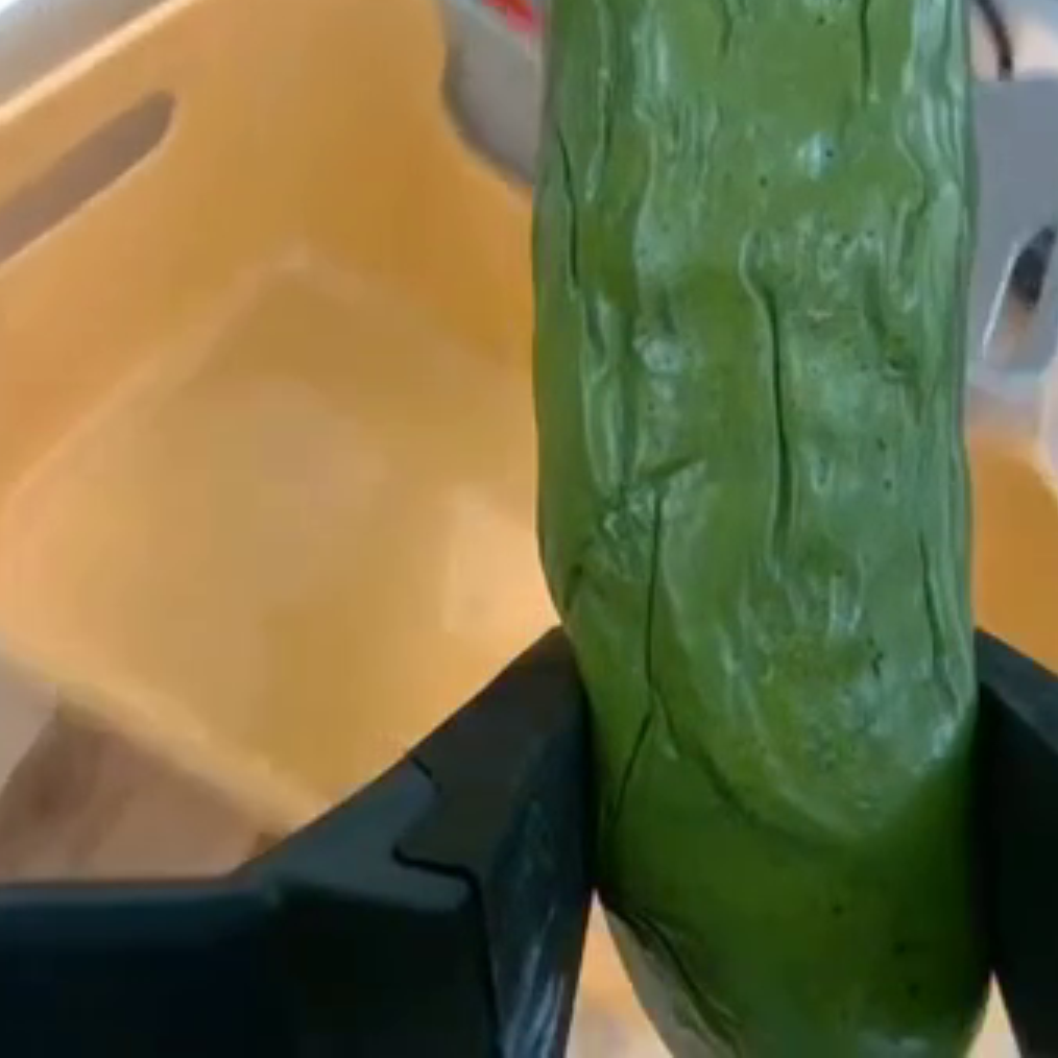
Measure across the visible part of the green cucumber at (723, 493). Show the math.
True size ≈ 3.7 cm
Endpoints: (544, 496), (966, 489)
Size in pixels = sqrt((966 - 544)^2 + (496 - 489)^2) = 422 px
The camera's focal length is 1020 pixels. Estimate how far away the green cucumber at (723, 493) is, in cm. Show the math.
Distance = focal length * true size / size in pixels = 1020 * 3.7 / 422 = 8.9 cm
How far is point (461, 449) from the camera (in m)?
0.24
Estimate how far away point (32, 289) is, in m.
0.17
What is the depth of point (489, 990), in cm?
6.6
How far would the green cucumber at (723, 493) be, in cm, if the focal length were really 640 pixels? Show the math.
Distance = focal length * true size / size in pixels = 640 * 3.7 / 422 = 5.6 cm
